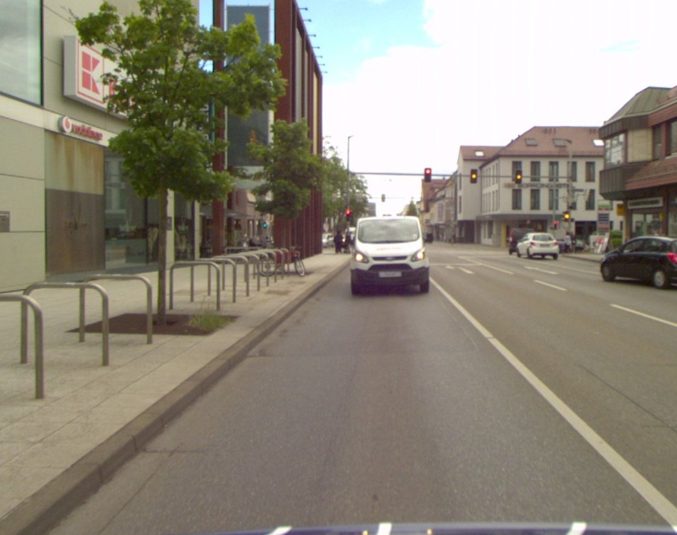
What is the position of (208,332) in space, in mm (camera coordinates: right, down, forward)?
(-1874, 936, 8769)

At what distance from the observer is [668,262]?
47.4 ft

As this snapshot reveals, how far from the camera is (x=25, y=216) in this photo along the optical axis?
44.8ft

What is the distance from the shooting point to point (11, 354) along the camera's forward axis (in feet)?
24.8

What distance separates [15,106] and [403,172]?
30.3 metres

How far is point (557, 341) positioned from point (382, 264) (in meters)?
6.46

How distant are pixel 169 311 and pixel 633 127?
1056 inches

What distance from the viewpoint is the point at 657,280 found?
1507cm

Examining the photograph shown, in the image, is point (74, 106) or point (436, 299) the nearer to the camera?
point (436, 299)

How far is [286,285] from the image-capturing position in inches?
657

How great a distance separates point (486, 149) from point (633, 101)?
160 ft

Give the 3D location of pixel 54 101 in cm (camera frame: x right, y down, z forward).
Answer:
(-691, -412, 1458)

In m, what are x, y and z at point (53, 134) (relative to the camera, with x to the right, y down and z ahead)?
(-6.91, -3.29, 14.62)

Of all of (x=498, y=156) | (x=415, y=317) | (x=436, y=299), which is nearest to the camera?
(x=415, y=317)

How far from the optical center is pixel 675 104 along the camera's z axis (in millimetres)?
24973

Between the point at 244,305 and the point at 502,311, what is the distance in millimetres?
5382

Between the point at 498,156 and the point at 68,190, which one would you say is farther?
the point at 498,156

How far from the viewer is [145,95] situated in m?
8.59

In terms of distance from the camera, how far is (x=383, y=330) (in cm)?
967

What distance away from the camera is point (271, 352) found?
8.31m

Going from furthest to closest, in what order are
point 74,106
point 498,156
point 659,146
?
point 498,156, point 659,146, point 74,106

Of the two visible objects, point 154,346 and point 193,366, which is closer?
point 193,366

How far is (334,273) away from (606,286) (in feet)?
32.3
